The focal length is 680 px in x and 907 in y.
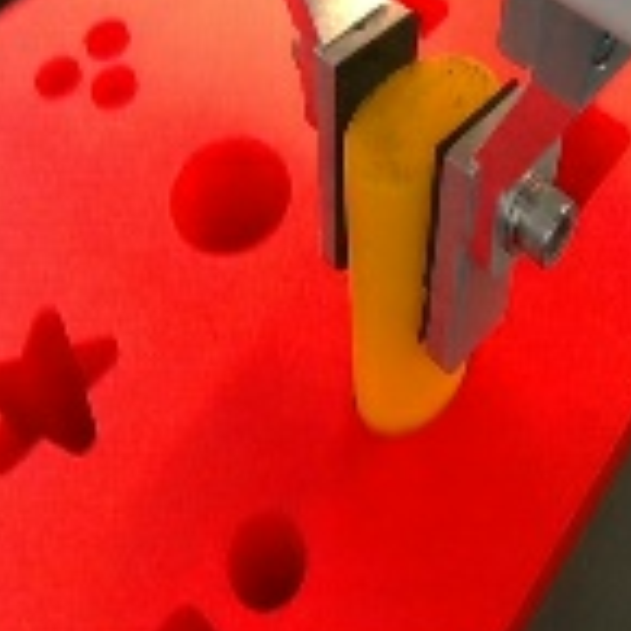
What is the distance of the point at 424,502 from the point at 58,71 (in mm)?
168

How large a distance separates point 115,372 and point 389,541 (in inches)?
3.05

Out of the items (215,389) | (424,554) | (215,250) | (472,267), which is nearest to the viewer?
(472,267)

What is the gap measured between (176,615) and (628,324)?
0.406 ft

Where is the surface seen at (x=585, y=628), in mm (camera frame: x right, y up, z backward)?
(77, -67, -183)

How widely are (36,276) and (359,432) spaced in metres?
0.096

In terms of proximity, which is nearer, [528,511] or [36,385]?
[528,511]

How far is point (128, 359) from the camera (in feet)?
0.585

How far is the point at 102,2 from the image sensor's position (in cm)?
25.3

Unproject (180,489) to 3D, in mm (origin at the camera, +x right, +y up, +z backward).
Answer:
(-31, -31, -159)

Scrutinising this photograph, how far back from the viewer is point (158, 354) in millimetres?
178

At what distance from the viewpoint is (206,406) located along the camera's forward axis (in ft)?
0.556

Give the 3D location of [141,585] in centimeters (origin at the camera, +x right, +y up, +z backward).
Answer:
(-3.8, -4.5, -14.9)

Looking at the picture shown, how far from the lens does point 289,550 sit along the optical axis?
16.0 centimetres

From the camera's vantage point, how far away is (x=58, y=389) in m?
0.195

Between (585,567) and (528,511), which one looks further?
(585,567)

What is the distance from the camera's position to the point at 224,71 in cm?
23.0

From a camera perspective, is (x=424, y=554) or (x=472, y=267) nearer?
(x=472, y=267)

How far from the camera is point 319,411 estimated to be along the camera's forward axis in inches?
6.55

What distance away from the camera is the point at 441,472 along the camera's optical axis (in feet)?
0.512

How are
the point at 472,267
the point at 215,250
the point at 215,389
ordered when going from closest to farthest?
the point at 472,267
the point at 215,389
the point at 215,250

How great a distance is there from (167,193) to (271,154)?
0.105 feet

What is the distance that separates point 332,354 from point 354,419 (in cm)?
1.6
